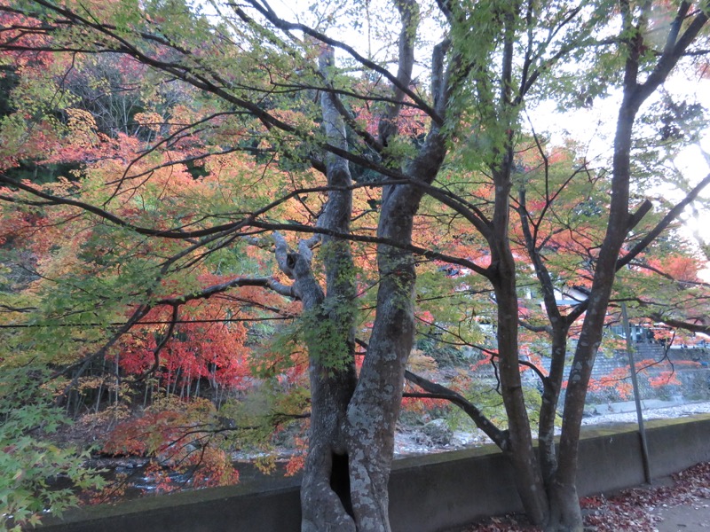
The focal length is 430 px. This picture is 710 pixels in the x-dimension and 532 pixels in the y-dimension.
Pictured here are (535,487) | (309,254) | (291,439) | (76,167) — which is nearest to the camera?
(535,487)

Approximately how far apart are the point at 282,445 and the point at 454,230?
9036mm

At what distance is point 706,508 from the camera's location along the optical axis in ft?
18.3

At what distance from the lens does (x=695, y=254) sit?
7.07 m

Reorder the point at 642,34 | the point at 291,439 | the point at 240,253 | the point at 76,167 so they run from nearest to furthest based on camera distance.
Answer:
the point at 642,34 < the point at 240,253 < the point at 291,439 < the point at 76,167

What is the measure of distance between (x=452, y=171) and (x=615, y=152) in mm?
2129

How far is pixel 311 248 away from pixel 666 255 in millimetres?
5246

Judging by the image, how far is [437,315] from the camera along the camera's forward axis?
6.42 m

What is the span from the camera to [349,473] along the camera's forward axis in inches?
151

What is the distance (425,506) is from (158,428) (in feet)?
12.5

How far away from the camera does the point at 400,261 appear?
4.43 metres

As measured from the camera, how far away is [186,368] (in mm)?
10766

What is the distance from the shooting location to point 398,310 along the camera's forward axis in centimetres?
438

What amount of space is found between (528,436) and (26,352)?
5.63m

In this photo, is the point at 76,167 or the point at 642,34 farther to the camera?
the point at 76,167

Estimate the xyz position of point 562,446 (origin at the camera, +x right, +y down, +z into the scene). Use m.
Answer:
(2.18, 1.90, 4.54)

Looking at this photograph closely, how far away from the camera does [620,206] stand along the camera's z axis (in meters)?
4.13

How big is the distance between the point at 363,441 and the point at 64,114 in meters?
15.9

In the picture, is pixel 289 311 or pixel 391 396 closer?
pixel 391 396

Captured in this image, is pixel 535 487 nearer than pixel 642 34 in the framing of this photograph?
No

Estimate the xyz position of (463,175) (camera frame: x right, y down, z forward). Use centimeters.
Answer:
(134, -113, 533)

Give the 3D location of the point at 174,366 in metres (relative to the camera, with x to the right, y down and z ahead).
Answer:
(-4.42, 2.46, 10.54)

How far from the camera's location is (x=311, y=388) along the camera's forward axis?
14.9 feet
